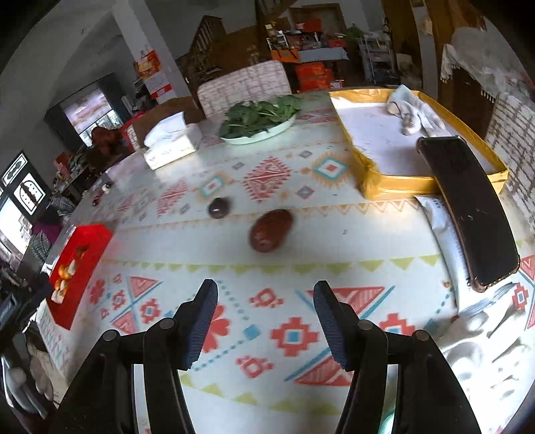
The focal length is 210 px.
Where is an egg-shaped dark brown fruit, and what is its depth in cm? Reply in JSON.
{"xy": [268, 232], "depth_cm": 18.9}
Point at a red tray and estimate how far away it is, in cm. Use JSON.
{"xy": [95, 237], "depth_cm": 30.4}
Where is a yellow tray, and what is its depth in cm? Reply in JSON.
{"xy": [376, 186], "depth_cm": 17.5}
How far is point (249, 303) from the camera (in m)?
0.17
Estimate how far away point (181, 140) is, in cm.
41.4
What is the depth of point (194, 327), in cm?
7.4
